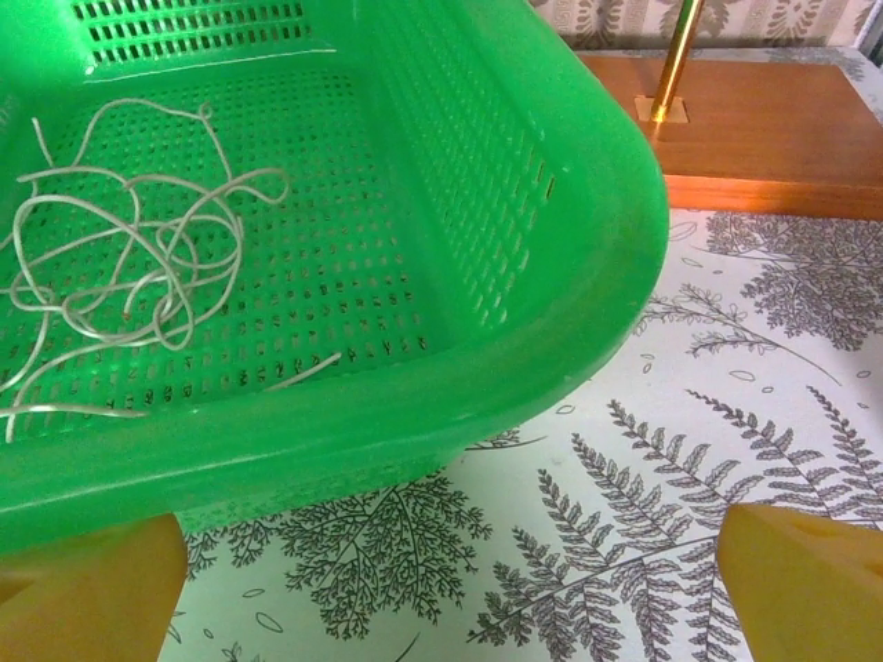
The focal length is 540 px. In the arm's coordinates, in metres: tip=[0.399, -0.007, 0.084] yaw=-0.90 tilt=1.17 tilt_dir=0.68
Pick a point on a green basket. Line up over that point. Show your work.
Green basket: at (580, 275)
Where the gripper would land: (457, 631)
Error right in the image ~ 0.024 m
Error up in the image ~ 0.036 m
Image right, in the arm's axes = (cos(yaw), sin(yaw)) = (cos(-0.90), sin(-0.90)) = (0.622, -0.783)
Image up, in the arm's axes = (-sin(yaw), cos(yaw)) = (0.783, 0.622)
Move = error right * image right + error up * image up = 0.024 * (0.622, -0.783) + 0.036 * (0.783, 0.622) = (0.043, 0.004) m
Target = tip + move = (0.399, -0.007) + (0.043, 0.004) = (0.442, -0.003) m
Length of the move = sqrt(0.043**2 + 0.004**2) = 0.043 m
Already lined up (within 0.02 m)? 0.043 >= 0.02, so no
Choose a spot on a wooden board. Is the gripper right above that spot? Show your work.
Wooden board: at (773, 124)
Where the gripper would land: (457, 631)
Error right in the image ~ 0.165 m
Error up in the image ~ 0.221 m
Image right, in the arm's axes = (cos(yaw), sin(yaw)) = (cos(-0.90), sin(-0.90)) = (0.622, -0.783)
Image up, in the arm's axes = (-sin(yaw), cos(yaw)) = (0.783, 0.622)
Move = error right * image right + error up * image up = 0.165 * (0.622, -0.783) + 0.221 * (0.783, 0.622) = (0.276, 0.008) m
Target = tip + move = (0.399, -0.007) + (0.276, 0.008) = (0.675, 0.001) m
Length of the move = sqrt(0.276**2 + 0.008**2) = 0.276 m
Lined up (within 0.02 m)? 0.276 >= 0.02, so no
